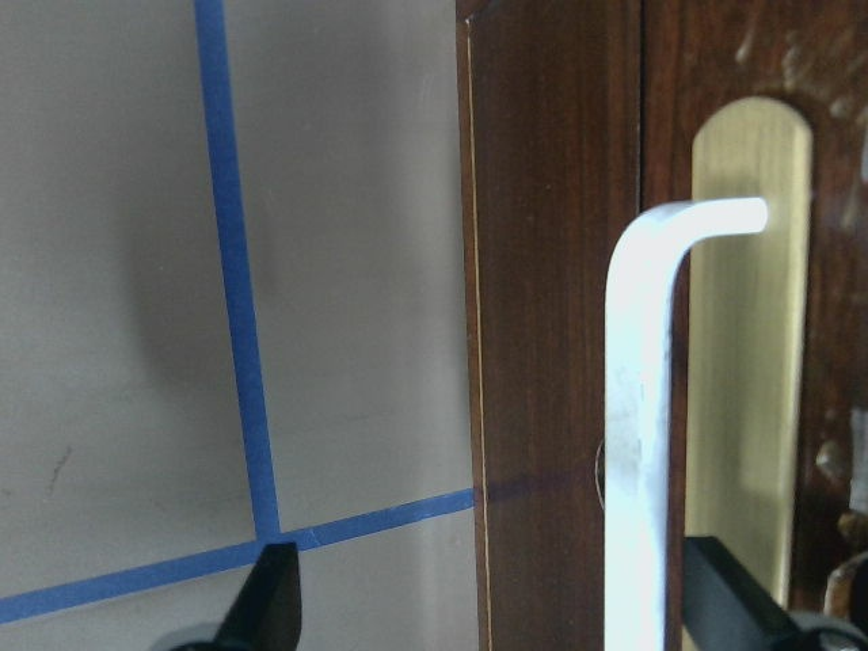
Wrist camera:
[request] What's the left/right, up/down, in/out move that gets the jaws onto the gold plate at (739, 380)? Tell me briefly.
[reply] Travel 0.056 m to the right, 0.048 m up and 0.013 m back.
